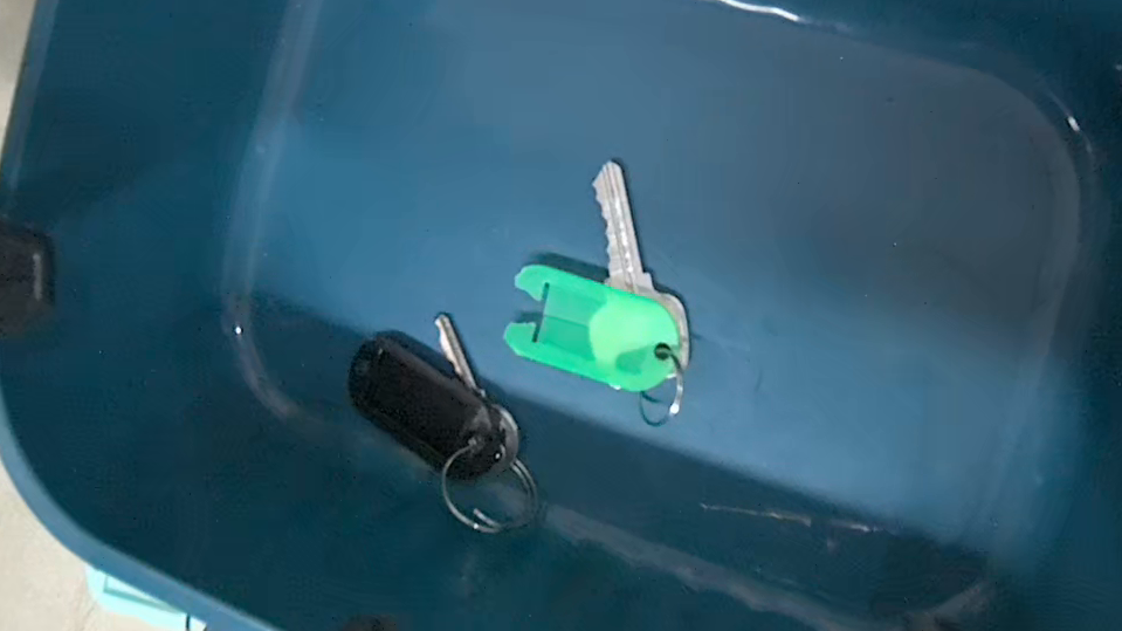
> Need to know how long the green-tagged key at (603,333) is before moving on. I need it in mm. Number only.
38
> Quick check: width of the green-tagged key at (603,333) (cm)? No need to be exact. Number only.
2
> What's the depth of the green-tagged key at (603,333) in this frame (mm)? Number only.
202
